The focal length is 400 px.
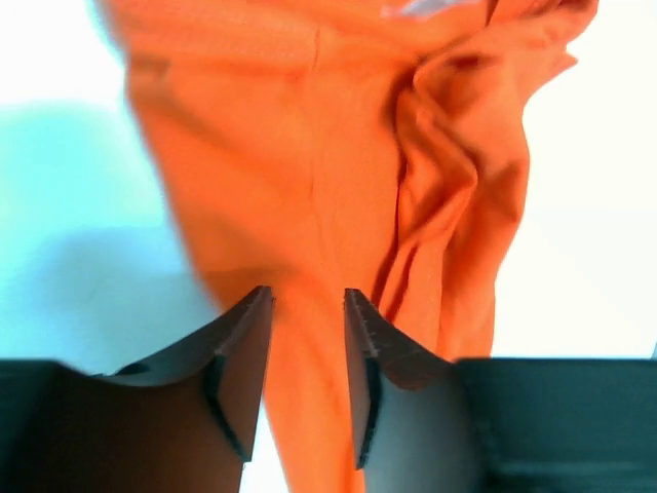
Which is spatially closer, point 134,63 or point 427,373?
point 427,373

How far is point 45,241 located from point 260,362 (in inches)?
3.30

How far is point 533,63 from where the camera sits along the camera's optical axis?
0.644 feet

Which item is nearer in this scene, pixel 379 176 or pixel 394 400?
pixel 394 400

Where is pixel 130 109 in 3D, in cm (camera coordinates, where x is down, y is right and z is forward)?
(-4.8, -6.4, 13.5)

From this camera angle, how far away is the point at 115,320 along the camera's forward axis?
156 millimetres

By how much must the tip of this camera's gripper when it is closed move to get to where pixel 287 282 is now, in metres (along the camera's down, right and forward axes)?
(-0.003, -0.008, 0.021)

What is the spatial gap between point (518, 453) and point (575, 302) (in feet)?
1.34

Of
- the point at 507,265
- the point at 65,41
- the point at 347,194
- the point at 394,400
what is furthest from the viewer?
the point at 507,265

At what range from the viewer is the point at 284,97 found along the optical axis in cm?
15.4

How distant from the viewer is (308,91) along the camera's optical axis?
15.9 cm

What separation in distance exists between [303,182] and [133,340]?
3.69 inches

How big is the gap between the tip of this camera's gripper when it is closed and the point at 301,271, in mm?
24

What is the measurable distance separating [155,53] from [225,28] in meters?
0.02

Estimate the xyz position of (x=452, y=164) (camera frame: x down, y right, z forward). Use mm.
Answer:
(-40, 62, 189)

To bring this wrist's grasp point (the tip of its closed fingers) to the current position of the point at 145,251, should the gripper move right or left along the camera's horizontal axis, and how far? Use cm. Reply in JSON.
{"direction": "left", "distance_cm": 6.2}

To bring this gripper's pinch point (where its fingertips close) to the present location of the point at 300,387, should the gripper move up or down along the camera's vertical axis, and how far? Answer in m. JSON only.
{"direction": "down", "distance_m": 0.046}

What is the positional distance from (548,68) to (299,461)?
0.24 meters

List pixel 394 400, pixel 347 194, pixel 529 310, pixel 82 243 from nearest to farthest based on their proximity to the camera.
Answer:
1. pixel 394 400
2. pixel 82 243
3. pixel 347 194
4. pixel 529 310

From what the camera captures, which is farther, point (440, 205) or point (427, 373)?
point (440, 205)

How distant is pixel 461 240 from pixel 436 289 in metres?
0.03

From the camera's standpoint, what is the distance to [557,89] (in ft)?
0.85

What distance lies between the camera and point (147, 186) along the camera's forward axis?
147 millimetres

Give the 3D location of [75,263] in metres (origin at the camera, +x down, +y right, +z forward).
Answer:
(0.005, -0.088, 0.143)

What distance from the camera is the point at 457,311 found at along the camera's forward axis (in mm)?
218

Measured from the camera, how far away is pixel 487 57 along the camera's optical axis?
17.8 centimetres

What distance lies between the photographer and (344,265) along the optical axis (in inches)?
7.31
